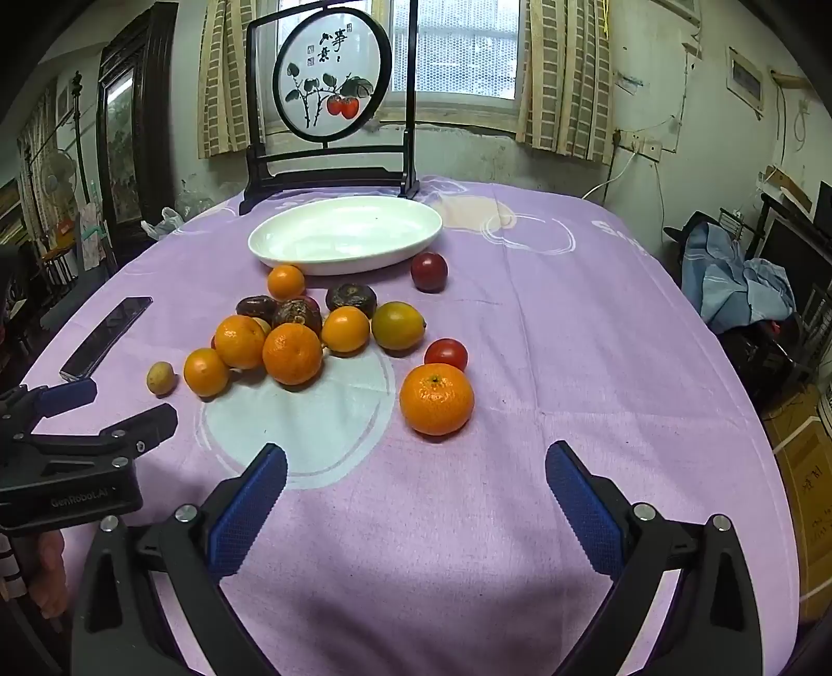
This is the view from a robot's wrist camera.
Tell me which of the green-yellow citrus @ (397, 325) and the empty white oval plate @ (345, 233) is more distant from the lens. the empty white oval plate
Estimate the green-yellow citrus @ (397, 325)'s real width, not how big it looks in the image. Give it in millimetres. 42 mm
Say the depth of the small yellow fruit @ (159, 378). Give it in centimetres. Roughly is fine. 20 cm
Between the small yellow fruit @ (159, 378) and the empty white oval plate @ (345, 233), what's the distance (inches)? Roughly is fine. 13 in
